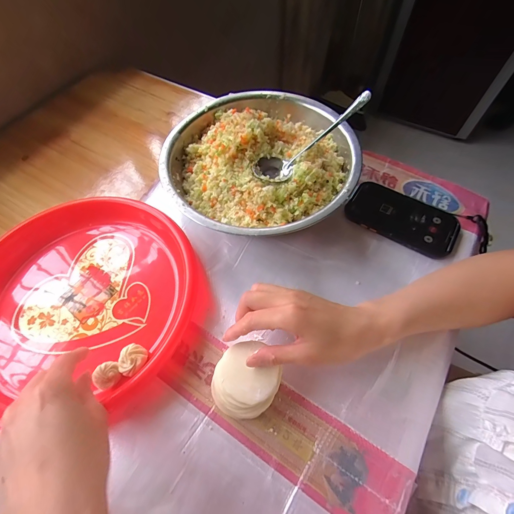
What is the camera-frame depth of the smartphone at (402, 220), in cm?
41.7
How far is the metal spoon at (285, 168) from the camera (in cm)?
36.9
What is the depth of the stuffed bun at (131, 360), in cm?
32.4
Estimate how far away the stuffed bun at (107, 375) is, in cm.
31.4
